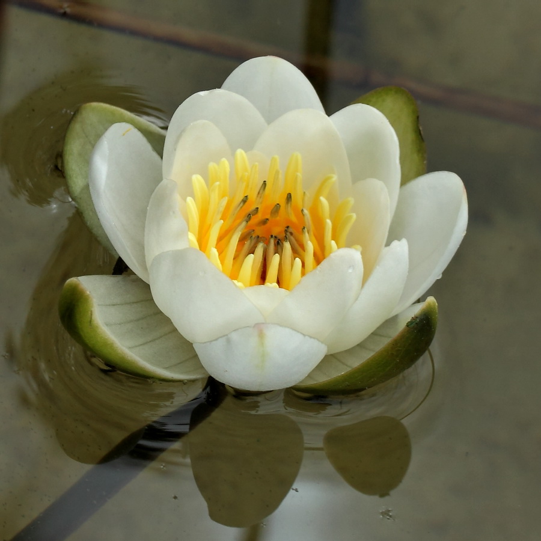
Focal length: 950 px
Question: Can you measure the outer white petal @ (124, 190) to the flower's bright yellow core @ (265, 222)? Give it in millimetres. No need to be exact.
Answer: Around 34 millimeters.

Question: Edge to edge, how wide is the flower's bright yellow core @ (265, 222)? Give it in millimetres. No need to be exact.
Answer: Around 41 millimeters.

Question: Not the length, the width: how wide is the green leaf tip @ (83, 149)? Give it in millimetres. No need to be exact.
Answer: Around 23 millimeters.

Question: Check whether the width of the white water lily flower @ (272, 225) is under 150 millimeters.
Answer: Yep.

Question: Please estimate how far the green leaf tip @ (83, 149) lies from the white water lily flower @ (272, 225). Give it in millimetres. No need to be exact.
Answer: Around 49 millimeters.

